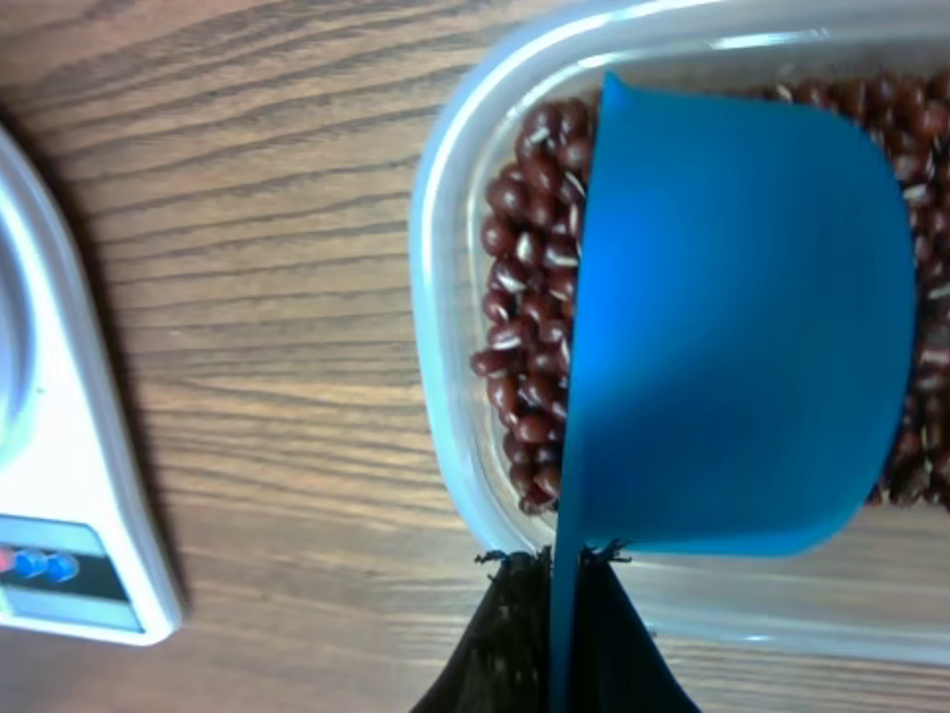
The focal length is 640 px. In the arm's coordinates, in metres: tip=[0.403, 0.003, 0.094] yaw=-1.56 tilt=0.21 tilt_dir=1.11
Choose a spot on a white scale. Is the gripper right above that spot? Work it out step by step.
White scale: at (56, 565)
Where the gripper would land: (636, 363)
Gap right in the image: about -0.212 m
Gap up in the image: about -0.089 m
Image right, in the arm's axes = (cos(yaw), sin(yaw)) = (cos(-1.56), sin(-1.56)) = (0.011, -1.000)
Image up, in the arm's axes = (-sin(yaw), cos(yaw)) = (1.000, 0.011)
Move = gap right * image right + gap up * image up = -0.212 * (0.011, -1.000) + (-0.089) * (1.000, 0.011) = (-0.091, 0.211) m
Goal = tip + move = (0.403, 0.003) + (-0.091, 0.211) = (0.312, 0.214) m
Length of the move = sqrt((-0.091)^2 + 0.211^2) = 0.230 m
Lined up (within 0.02 m)? 0.230 >= 0.02, so no
